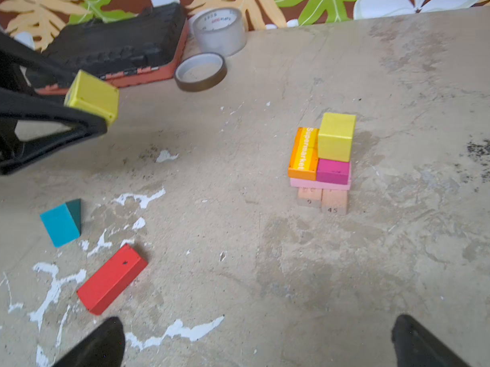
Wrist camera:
Query: Scrolling through this picture from its lower end, which of the red block located at (112, 278) or the teal block located at (62, 222) do you come across first?
Result: the red block
Query: To crop away whatever lies beyond the yellow cube located at (336, 137), on the side opposite the teal block located at (62, 222), which edge of the image would you trim, left or right?
Result: right
Query: If a horizontal line sweeps up the photo from its bottom edge, which would it touch first, the yellow cube located at (336, 137) or the teal block located at (62, 222)?
Result: the teal block
Query: To move the teal block located at (62, 222) closer to the middle of the picture, which way would it have to go, right or left?
Result: right
Query: If the arm was aimed at the red block located at (112, 278) but stopped at the yellow cube located at (336, 137), on which side of its target did it miss, right or left?
Result: right
Query: For someone looking through this camera's viewfinder, is the red block located at (112, 278) on their right or left?
Result: left
